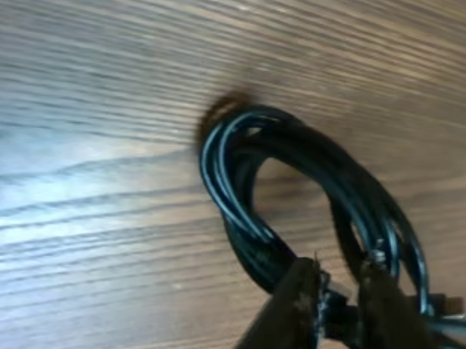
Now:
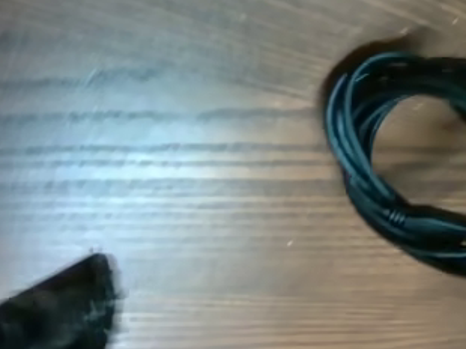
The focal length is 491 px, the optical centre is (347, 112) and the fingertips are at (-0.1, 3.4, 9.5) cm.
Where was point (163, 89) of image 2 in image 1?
[11, 150]
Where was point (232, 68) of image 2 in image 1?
[87, 121]
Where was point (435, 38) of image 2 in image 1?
[296, 71]
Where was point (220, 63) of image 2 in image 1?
[73, 118]
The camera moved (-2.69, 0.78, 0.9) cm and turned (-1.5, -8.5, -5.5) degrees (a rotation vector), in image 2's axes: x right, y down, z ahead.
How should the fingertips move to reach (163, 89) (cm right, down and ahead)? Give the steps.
Same point in image 1: (11, 150)
Lens distortion: small
Without the rotation = (11, 150) rotated by (1.5, 8.5, 5.5) degrees = (108, 108)
Disparity in x = 108 - 163 = -55 px
Pixels from centre = 108 - 347 = -239 px
Depth = (focal length × move right - pixels from centre × move ahead) / disparity = (491 × (-2.69) - (-239) × 0.9) / (-55) = (-1320.79 - (-215.1)) / (-55) = -1105.69 / (-55) = 20.1 cm
Right of the camera = (x - centre x) × depth / focal length = (163 - 347) × 20.1 / 491 = -7.5 cm
Down from the camera = (y - centre y) × depth / focal length = (89 - 112) × 20.1 / 491 = -0.9 cm
Offset = (right, down, depth) - fingertips = (-7.5, -0.9, 20.1) - (-0.1, 3.4, 9.5) = (-7.4, -4.3, 10.6) cm
Between the fingers? no
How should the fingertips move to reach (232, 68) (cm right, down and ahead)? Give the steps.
Same point in image 1: (87, 121)
Lens distortion: small
Without the rotation = (87, 121) rotated by (1.5, 8.5, 5.5) degrees = (175, 88)
Disparity in x = 175 - 232 = -57 px
Pixels from centre = 175 - 347 = -172 px
Depth = (focal length × move right - pixels from centre × move ahead) / disparity = (491 × (-2.69) - (-172) × 0.9) / (-57) = (-1320.79 - (-154.8)) / (-57) = -1165.99 / (-57) = 20.5 cm
Right of the camera = (x - centre x) × depth / focal length = (232 - 347) × 20.5 / 491 = -4.8 cm
Down from the camera = (y - centre y) × depth / focal length = (68 - 112) × 20.5 / 491 = -1.8 cm
Offset = (right, down, depth) - fingertips = (-4.8, -1.8, 20.5) - (-0.1, 3.4, 9.5) = (-4.7, -5.2, 11.0) cm
Between the fingers? no
